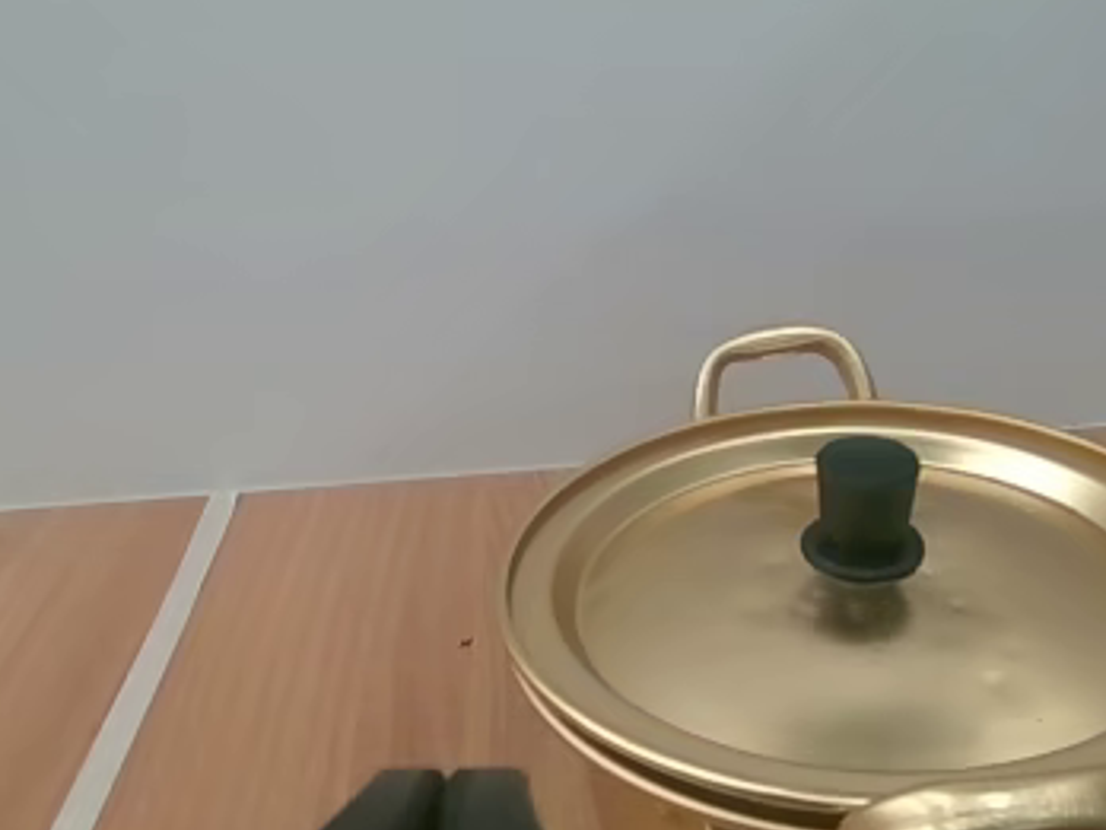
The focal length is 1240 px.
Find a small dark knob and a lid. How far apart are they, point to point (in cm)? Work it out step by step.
Small dark knob: at (859, 545), depth ≈ 27.5 cm
Lid: at (837, 608), depth ≈ 26.7 cm
Difference across the image ≈ 1.5 cm
Depth difference = 27.5 − 26.7 = 0.8 cm
Distance = √(difference across the image² + depth difference²) = √(1.5² + 0.8²) = 1.7 cm
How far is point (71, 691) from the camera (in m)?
0.392
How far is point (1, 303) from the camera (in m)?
0.462
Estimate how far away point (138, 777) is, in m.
0.353
